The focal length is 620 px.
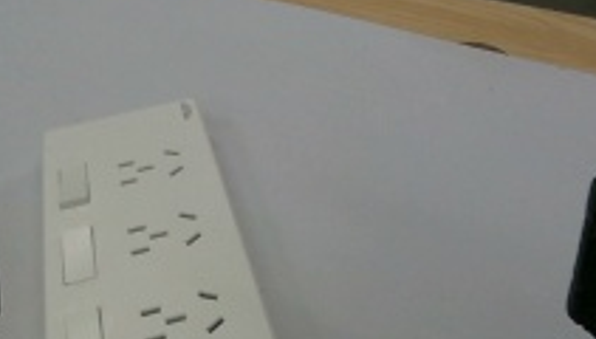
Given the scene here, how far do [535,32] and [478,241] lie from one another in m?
0.219

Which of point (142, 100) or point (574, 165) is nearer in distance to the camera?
point (574, 165)

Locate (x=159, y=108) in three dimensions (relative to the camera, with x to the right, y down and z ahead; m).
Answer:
(-0.076, -0.033, 0.327)

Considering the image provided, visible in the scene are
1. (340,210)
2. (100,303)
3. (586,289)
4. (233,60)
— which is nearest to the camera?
(586,289)

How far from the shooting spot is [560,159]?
0.327 metres

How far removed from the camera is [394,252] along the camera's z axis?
0.938ft

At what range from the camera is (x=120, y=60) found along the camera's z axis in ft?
1.336

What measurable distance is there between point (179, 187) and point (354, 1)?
0.873 ft

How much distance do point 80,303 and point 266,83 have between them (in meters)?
0.191

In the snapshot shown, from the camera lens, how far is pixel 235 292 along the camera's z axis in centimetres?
24.2

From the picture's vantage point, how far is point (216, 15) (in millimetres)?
445

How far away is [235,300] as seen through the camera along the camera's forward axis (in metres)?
0.239

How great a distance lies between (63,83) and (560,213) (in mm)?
300

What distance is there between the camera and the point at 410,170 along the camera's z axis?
32.3cm

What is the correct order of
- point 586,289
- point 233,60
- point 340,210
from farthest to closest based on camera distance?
point 233,60, point 340,210, point 586,289

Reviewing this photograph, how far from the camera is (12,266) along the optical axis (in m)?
0.283

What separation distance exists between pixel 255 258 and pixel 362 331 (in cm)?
6.0

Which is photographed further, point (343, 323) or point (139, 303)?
point (343, 323)

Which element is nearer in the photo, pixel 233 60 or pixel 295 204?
pixel 295 204

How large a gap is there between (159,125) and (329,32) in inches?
6.18

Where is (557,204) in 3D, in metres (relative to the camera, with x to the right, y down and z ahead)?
(0.120, 0.016, 0.304)

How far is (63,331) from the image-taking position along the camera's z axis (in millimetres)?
230

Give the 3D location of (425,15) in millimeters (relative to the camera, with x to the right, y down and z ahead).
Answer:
(93, -115, 469)
